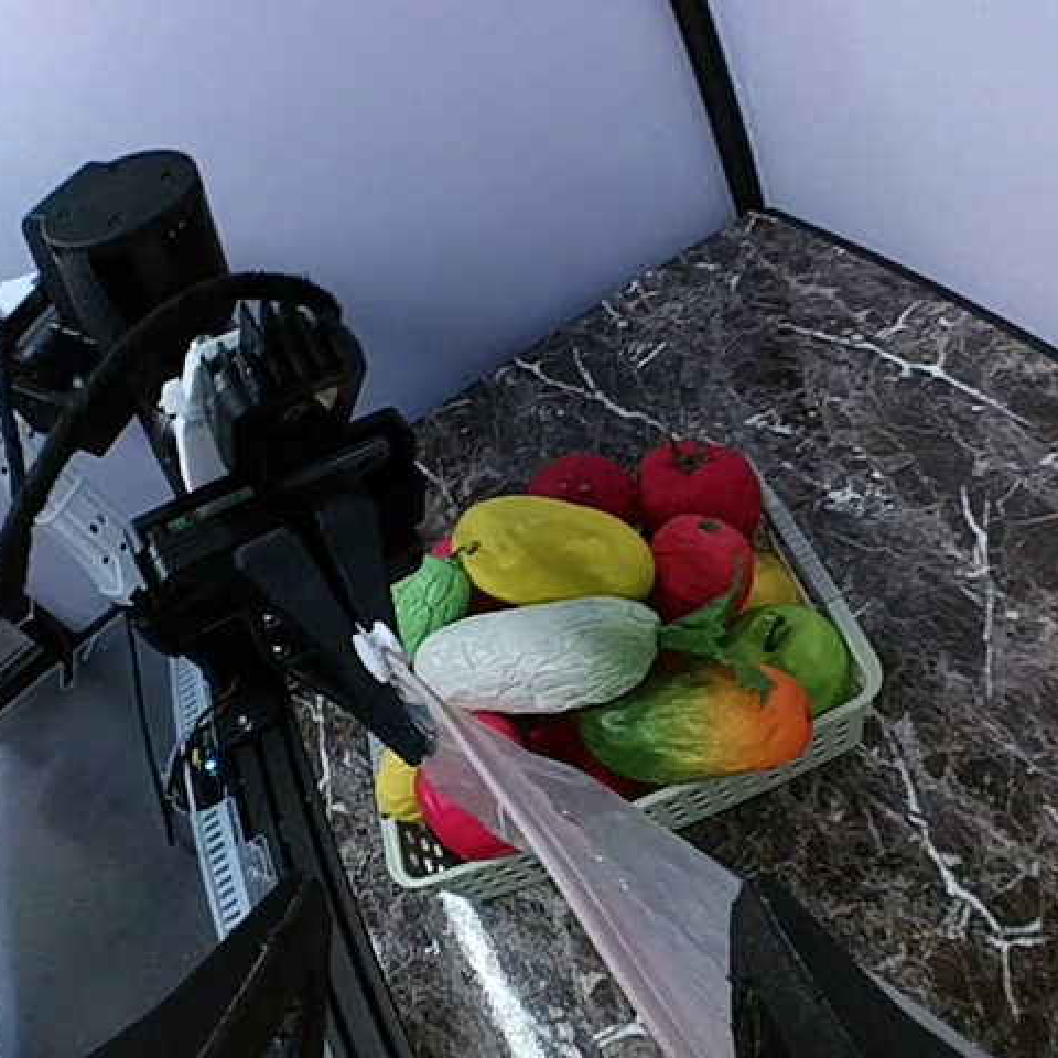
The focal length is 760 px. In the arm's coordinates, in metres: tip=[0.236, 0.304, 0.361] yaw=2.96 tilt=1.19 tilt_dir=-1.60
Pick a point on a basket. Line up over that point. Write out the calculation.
Basket: at (419, 865)
Where the gripper would land: (762, 1020)
Offset right in the image ≈ -0.179 m
Offset up in the image ≈ 0.099 m
Image right, in the arm's axes = (cos(yaw), sin(yaw)) = (cos(2.96), sin(2.96)) = (-0.984, 0.181)
Image up, in the arm's axes = (-sin(yaw), cos(yaw)) = (-0.181, -0.984)
Move = offset right × image right + offset up × image up = -0.179 × (-0.984, 0.181) + 0.099 × (-0.181, -0.984) = (0.158, -0.130) m
Goal = tip + move = (0.236, 0.304) + (0.158, -0.130) = (0.394, 0.174) m
Length of the move = √(0.158² + (-0.130)²) = 0.205 m
Lined up to begin with (within 0.02 m)? 0.205 ≥ 0.02, so no
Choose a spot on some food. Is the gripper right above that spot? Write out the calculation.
Food: at (532, 549)
Where the gripper would land: (762, 1020)
Offset right in the image ≈ -0.069 m
Offset up in the image ≈ 0.224 m
Image right, in the arm's axes = (cos(yaw), sin(yaw)) = (cos(2.96), sin(2.96)) = (-0.984, 0.181)
Image up, in the arm's axes = (-sin(yaw), cos(yaw)) = (-0.181, -0.984)
Move = offset right × image right + offset up × image up = -0.069 × (-0.984, 0.181) + 0.224 × (-0.181, -0.984) = (0.027, -0.233) m
Goal = tip + move = (0.236, 0.304) + (0.027, -0.233) = (0.263, 0.071) m
Length of the move = √(0.027² + (-0.233)²) = 0.235 m
Lined up (within 0.02 m)? 0.235 ≥ 0.02, so no
